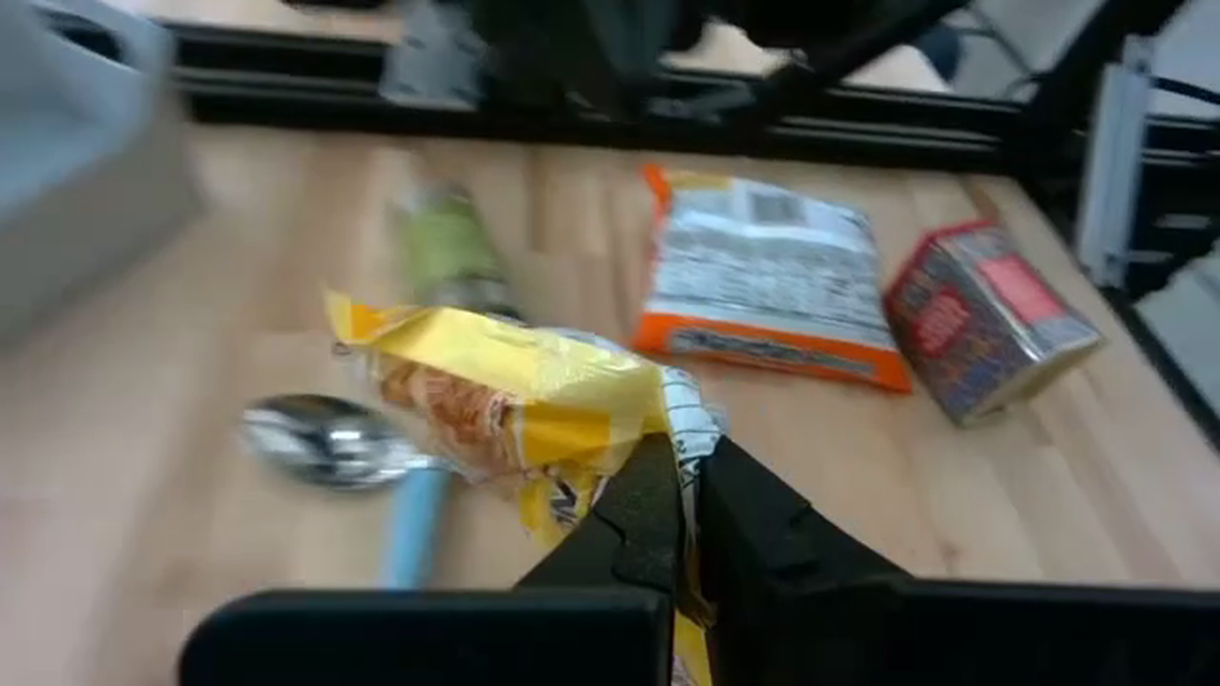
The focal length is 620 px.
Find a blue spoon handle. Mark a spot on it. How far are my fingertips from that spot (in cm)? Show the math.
Where the fingertips would meet: pixel (672, 457), depth ≈ 11.0 cm
Blue spoon handle: pixel (416, 513), depth ≈ 23.3 cm
Ahead = object depth - fingertip depth = 23.3 - 11.0 = 12.3 cm
Right of the fingertips ≈ -8.5 cm
Down from the fingertips ≈ 4.3 cm
Total distance = √(ahead² + right² + down²) = √(12.3² + (-8.5)² + 4.3²) = 15.6 cm
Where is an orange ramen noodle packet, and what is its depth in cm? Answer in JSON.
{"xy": [765, 298], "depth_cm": 30.3}
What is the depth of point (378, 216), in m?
0.336
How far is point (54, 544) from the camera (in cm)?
21.7
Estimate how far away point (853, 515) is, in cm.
27.2
